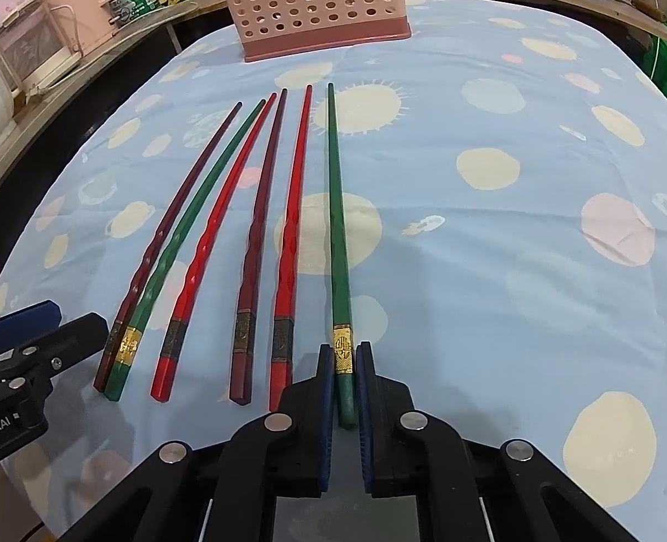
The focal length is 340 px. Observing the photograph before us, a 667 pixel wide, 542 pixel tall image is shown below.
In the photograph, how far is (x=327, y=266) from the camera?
15.3 centimetres

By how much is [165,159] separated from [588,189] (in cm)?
29.1

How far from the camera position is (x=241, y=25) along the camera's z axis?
288 mm

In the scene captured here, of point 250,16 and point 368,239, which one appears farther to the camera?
point 250,16

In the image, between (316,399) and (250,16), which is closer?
(316,399)

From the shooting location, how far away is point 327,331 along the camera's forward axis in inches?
5.34

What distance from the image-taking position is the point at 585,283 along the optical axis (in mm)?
119

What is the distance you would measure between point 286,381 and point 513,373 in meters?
0.086

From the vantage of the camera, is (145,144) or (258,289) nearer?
(258,289)

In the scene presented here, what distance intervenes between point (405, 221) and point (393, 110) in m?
0.097

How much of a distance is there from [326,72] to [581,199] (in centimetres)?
22.3

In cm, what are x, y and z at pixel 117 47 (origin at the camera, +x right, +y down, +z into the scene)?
(-36.5, -37.1, 39.1)

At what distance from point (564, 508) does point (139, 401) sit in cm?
16.5

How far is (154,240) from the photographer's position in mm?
187

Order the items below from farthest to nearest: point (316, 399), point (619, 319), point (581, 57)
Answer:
point (581, 57) > point (619, 319) > point (316, 399)

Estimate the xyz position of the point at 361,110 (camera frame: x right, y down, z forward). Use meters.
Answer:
(0.018, -0.109, 0.214)

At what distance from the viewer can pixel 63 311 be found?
0.177 m

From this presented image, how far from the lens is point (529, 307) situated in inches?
4.77

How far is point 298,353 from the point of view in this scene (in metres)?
0.133

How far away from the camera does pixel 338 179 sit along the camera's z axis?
0.589ft

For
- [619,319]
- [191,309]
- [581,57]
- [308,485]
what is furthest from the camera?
[581,57]

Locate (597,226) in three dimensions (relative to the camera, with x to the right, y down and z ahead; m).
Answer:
(0.130, -0.022, 0.130)

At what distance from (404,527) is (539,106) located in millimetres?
254
